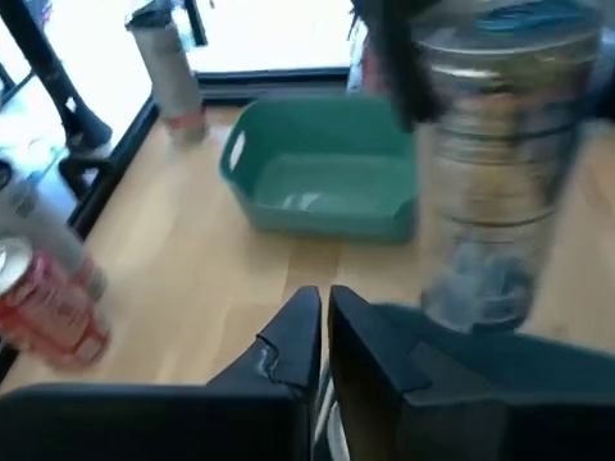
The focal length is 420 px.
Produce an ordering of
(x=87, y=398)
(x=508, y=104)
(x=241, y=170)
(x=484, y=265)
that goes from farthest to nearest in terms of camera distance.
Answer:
(x=241, y=170)
(x=484, y=265)
(x=508, y=104)
(x=87, y=398)

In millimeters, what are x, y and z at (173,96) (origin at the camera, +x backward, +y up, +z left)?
(-501, 166, 166)

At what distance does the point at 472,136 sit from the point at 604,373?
214mm

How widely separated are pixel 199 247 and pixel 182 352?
4.64 inches

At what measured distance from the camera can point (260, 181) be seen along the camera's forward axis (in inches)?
18.98

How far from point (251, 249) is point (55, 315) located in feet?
0.624

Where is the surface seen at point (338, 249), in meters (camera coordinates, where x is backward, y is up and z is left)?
(-0.416, -0.019, -0.030)

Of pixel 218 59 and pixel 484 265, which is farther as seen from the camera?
pixel 218 59

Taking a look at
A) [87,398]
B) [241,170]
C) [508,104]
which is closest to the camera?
[87,398]

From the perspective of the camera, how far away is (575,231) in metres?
0.406

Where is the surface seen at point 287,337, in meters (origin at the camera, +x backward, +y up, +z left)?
(-0.074, -0.019, 0.004)

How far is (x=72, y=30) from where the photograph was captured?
115.13 inches

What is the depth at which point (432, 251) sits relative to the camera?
0.156m

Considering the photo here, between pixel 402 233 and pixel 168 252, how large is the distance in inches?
9.49

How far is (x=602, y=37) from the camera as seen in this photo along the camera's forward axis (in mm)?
120

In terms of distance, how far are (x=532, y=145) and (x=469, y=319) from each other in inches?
2.80

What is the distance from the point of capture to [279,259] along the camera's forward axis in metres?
0.414

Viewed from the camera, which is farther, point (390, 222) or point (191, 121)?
point (191, 121)

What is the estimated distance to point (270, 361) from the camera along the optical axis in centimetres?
6.5

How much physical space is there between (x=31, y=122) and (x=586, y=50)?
279.3cm

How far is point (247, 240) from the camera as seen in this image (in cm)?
43.4

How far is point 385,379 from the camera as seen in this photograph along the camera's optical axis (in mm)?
62

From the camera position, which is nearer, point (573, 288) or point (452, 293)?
point (452, 293)
